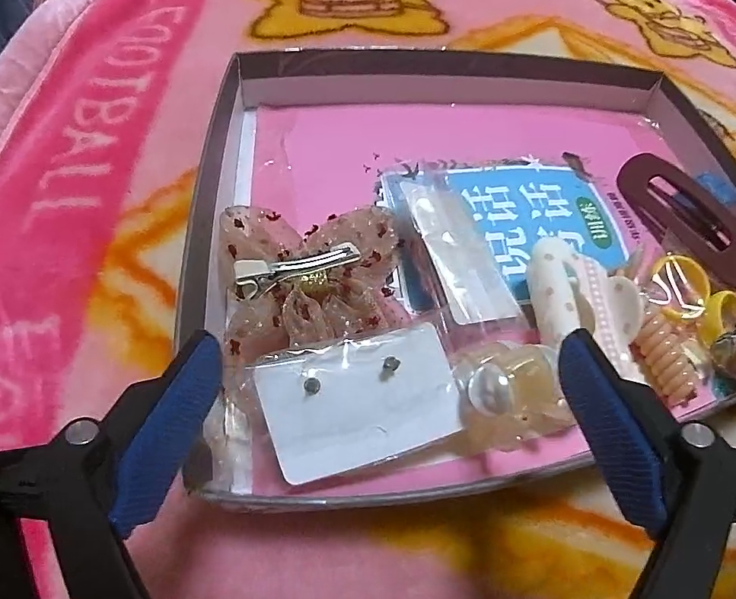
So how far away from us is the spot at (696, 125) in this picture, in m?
Approximately 0.246 m.
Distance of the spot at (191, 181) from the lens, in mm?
About 230 mm from the camera.
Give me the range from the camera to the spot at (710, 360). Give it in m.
Looks like 0.190 m.
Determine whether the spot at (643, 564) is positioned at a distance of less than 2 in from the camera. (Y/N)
N
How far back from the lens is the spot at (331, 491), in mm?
About 157 mm.
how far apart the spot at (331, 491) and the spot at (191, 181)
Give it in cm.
They're about 16.8 cm apart.
